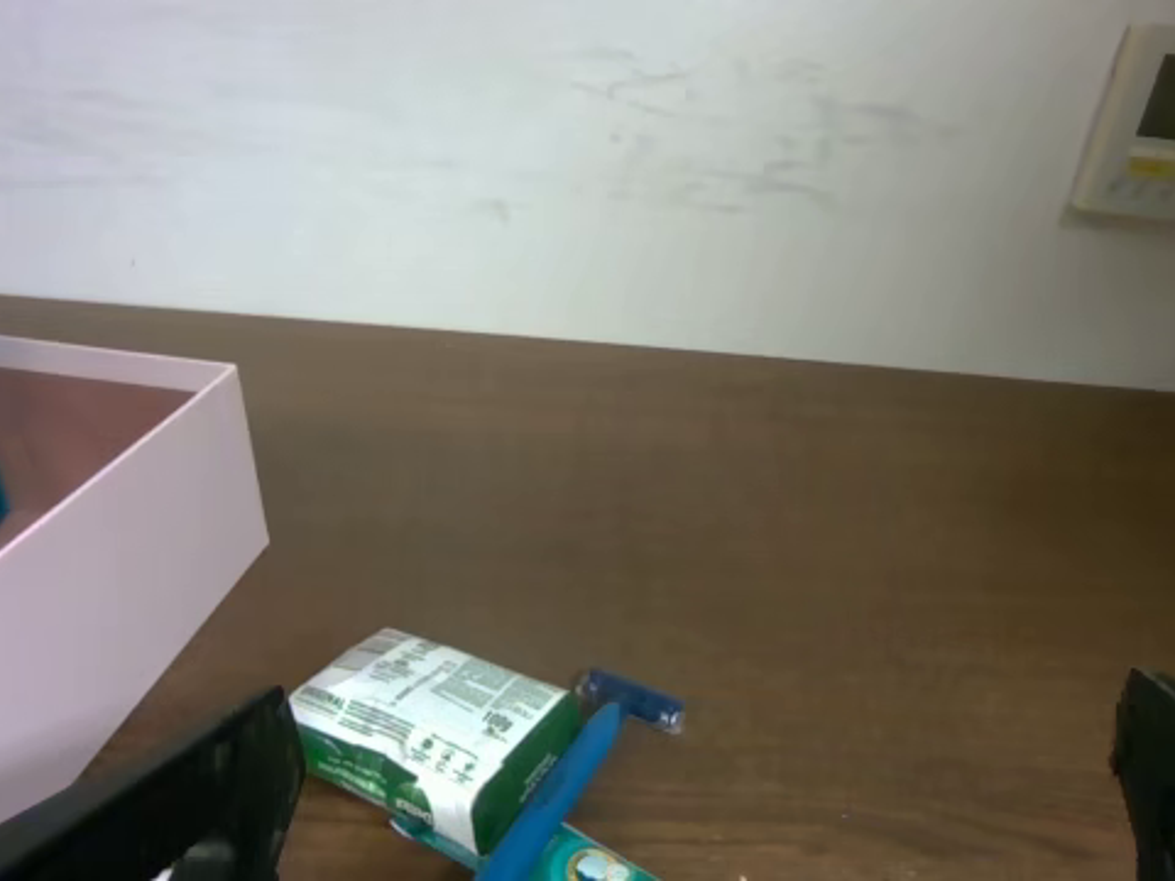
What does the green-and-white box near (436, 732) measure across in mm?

~54 millimetres

